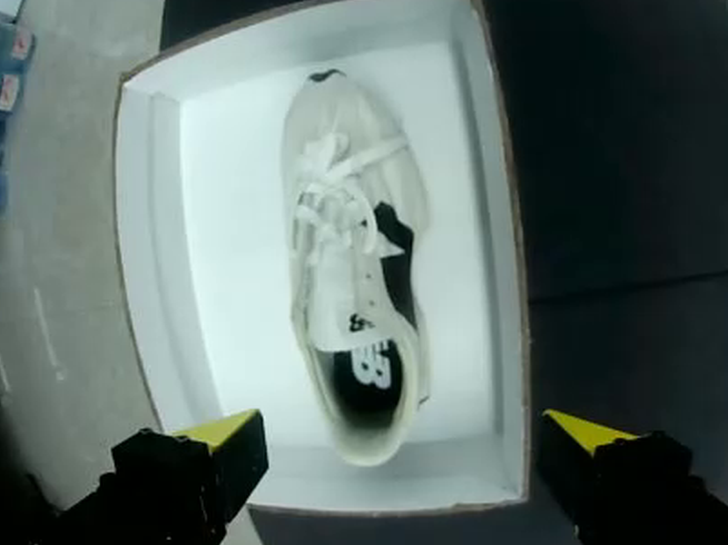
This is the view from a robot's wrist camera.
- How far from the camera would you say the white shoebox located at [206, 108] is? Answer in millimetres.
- 317 millimetres
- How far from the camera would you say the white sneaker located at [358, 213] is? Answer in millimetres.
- 243 millimetres
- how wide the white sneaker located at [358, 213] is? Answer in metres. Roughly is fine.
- 0.08 metres
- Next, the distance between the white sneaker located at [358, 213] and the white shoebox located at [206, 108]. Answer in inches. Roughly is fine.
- 9 inches
